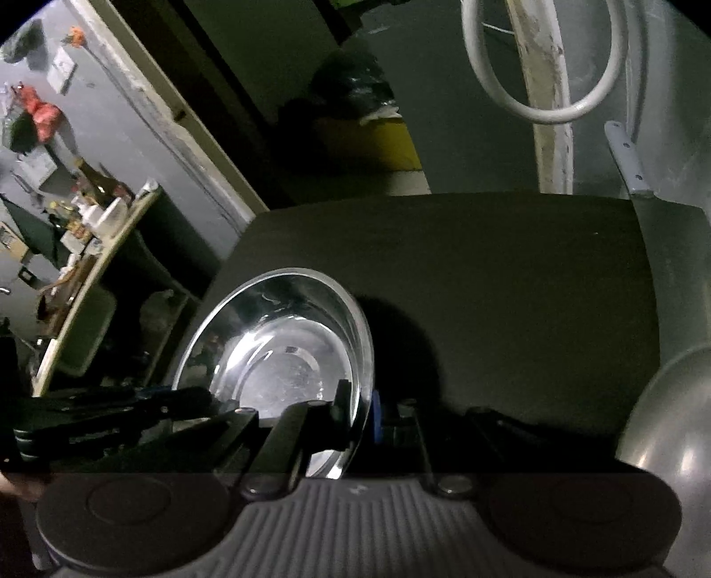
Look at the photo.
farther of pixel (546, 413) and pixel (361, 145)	pixel (361, 145)
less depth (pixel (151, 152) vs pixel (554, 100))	pixel (554, 100)
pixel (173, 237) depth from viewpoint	102.5 cm
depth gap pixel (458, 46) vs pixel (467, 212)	32.8 cm
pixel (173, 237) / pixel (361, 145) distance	98.8 cm
